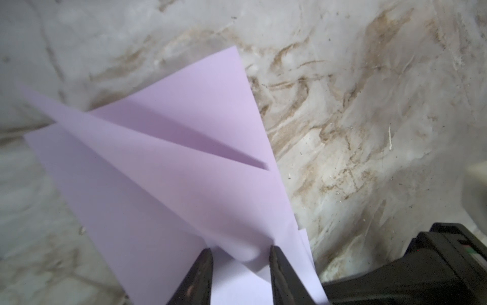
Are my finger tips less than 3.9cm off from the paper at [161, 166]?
No.
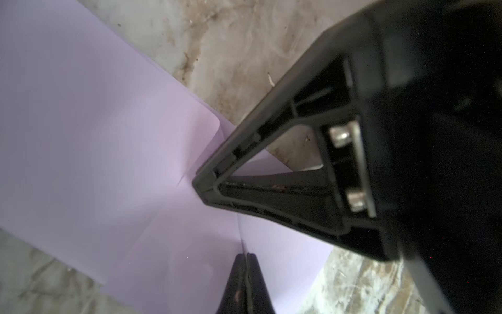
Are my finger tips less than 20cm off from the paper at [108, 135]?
Yes.
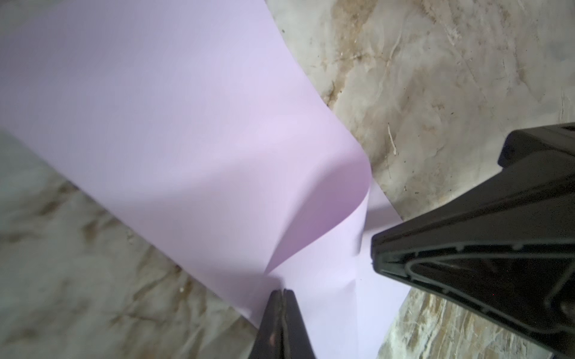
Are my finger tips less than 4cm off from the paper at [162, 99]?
No.
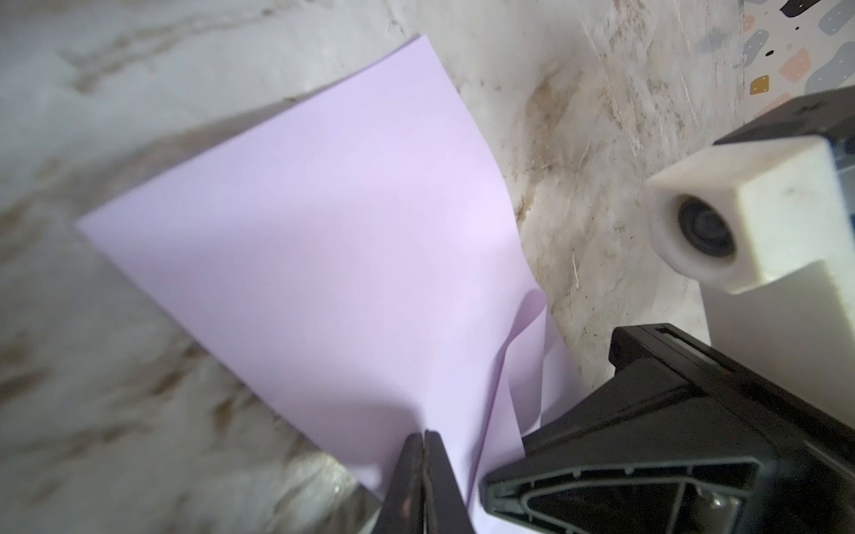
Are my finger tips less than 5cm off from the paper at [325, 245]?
No.
